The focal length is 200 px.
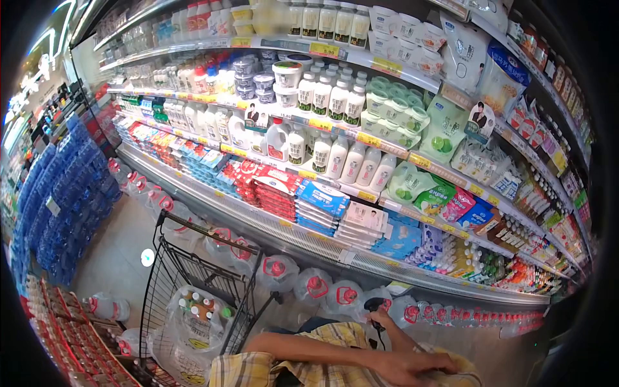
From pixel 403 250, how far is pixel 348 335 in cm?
71.6

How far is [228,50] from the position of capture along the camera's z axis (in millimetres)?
852

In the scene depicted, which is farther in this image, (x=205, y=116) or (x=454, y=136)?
(x=205, y=116)

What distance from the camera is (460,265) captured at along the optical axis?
3.070ft

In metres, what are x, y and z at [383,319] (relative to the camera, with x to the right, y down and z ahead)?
(0.272, 0.442, 0.517)

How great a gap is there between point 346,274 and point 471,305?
117.3cm

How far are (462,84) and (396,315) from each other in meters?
1.293

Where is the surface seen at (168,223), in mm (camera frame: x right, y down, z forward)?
(-1113, 295, 1342)

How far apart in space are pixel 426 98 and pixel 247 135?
83.9 cm

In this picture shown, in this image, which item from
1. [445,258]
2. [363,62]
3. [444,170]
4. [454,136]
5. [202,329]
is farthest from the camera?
[445,258]

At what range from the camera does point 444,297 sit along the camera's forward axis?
1.009 meters

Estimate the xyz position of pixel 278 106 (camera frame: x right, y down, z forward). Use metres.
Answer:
(-0.097, -0.322, 0.739)

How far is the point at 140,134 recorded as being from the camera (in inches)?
46.30

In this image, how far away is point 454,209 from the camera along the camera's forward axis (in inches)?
30.88

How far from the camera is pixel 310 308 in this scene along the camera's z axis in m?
1.194

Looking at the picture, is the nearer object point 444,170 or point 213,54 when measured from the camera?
point 444,170

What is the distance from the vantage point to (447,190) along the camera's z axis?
0.758 metres

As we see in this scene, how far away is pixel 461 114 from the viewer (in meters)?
0.479

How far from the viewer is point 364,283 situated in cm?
110.9

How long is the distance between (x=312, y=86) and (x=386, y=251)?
0.956 metres

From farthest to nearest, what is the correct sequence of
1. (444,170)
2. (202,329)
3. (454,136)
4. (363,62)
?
(202,329)
(444,170)
(454,136)
(363,62)

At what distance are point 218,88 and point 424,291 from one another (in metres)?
1.684
